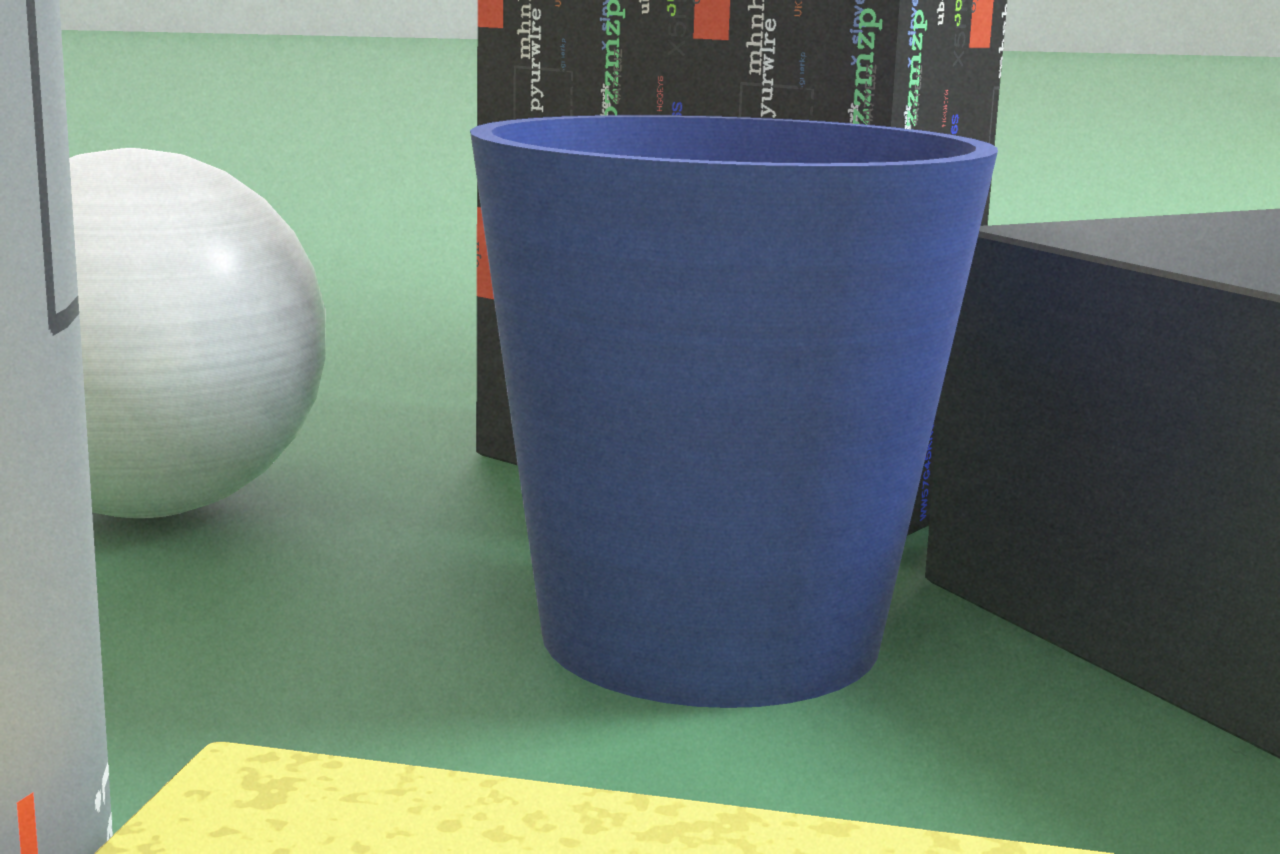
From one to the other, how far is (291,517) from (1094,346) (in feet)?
0.49

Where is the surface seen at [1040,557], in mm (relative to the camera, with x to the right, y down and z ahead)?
(62, 20, 250)

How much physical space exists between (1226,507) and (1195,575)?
0.01 m

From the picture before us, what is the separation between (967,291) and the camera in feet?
0.85

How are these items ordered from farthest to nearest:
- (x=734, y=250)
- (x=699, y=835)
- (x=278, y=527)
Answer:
1. (x=278, y=527)
2. (x=734, y=250)
3. (x=699, y=835)

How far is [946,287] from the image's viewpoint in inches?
8.48

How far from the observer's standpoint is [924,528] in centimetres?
30.3

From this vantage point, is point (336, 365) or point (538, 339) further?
point (336, 365)

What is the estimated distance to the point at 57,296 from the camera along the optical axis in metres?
0.13

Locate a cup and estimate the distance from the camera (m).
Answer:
(723, 384), 0.205 m

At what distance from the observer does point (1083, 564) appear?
0.24 meters

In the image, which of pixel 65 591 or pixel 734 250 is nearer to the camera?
pixel 65 591

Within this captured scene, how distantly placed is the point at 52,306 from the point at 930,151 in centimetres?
14.8

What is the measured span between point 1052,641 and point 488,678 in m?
0.09

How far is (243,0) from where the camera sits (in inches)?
107.71

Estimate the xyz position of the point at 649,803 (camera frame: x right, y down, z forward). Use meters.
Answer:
(0.001, 0.033, 0.141)

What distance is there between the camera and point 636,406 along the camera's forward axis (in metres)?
0.21

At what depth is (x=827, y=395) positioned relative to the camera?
0.21 metres
